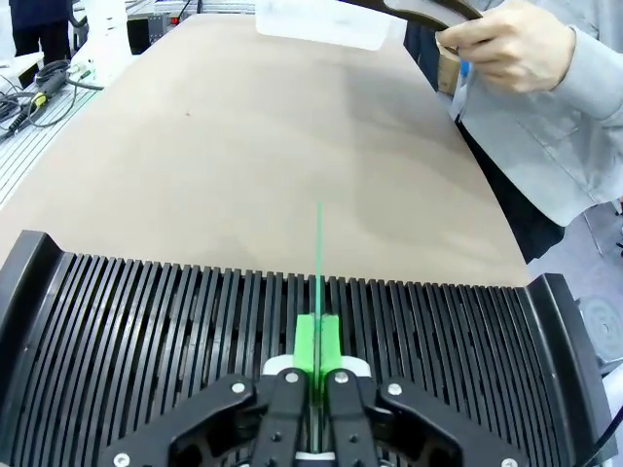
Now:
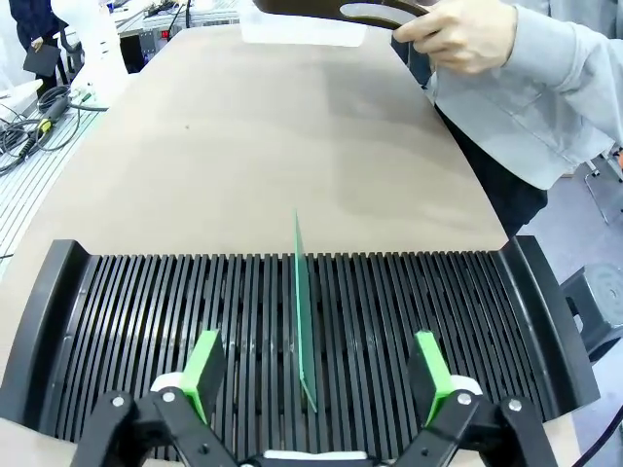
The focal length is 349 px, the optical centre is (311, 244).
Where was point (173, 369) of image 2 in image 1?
[150, 404]
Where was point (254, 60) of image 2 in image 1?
[266, 53]
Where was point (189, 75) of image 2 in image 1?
[195, 60]
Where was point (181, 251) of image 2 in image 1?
[167, 259]
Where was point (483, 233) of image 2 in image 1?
[507, 268]
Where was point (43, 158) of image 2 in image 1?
[32, 134]
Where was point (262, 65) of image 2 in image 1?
[274, 58]
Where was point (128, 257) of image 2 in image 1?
[105, 259]
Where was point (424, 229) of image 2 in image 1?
[445, 255]
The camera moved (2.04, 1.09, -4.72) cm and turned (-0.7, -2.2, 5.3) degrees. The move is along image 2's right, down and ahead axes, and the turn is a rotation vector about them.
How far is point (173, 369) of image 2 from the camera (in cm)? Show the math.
Match in image 1: (150, 404)
Lens distortion: too large to triangulate
Depth: about 23.7 cm
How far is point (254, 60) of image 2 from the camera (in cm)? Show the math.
Match in image 1: (266, 53)
Lens distortion: too large to triangulate
Depth: about 66.9 cm
